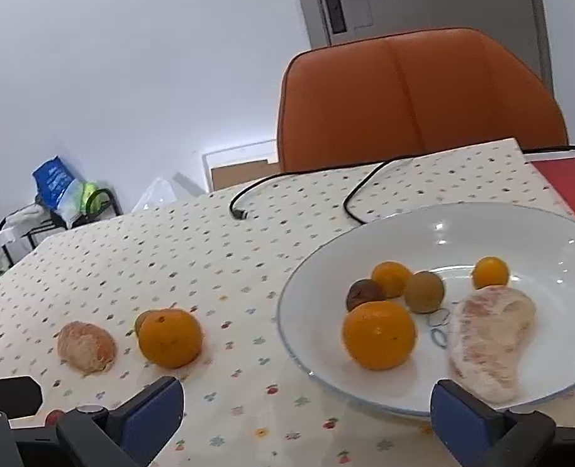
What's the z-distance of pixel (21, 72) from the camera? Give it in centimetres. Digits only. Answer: 185.8
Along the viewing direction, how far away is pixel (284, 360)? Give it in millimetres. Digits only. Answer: 284
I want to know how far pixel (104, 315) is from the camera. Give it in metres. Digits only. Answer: 0.400
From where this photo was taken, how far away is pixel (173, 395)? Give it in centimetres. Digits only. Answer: 12.0
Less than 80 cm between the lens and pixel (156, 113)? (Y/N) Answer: N.
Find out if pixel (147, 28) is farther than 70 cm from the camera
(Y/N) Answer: Y.
